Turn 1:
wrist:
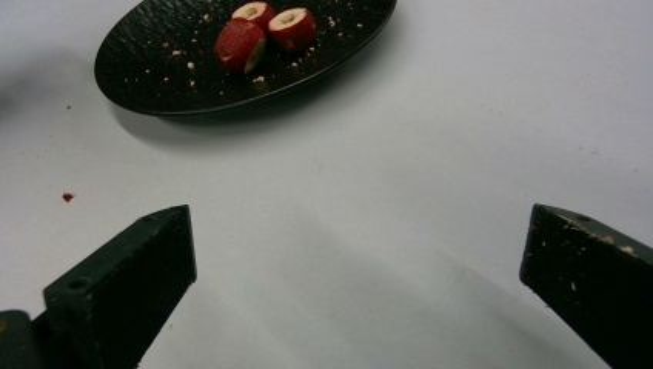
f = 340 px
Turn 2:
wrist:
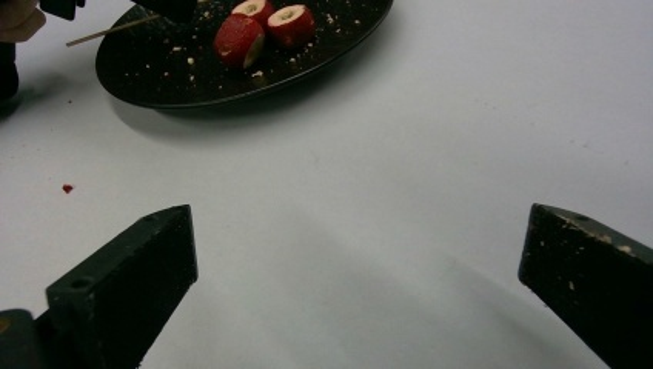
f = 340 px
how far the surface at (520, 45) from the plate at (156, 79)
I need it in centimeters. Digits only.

21.9

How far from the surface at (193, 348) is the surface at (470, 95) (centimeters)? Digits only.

17.0

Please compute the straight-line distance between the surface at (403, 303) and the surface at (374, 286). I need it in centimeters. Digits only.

1.2

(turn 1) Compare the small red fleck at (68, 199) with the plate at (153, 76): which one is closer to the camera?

small red fleck

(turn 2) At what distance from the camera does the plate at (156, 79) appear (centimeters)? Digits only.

21.0

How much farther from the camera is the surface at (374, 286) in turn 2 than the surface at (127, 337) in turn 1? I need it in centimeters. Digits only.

6.0

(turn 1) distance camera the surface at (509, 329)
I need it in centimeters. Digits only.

10.8

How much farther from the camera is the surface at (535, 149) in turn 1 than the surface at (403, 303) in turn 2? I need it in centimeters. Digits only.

2.9

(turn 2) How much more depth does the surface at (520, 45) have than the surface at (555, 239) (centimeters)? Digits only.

11.3

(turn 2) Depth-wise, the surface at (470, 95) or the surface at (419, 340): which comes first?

surface at (419, 340)

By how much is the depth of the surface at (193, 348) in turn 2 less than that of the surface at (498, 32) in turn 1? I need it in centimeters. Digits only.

7.7

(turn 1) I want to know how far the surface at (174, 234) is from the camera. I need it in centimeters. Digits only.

8.1

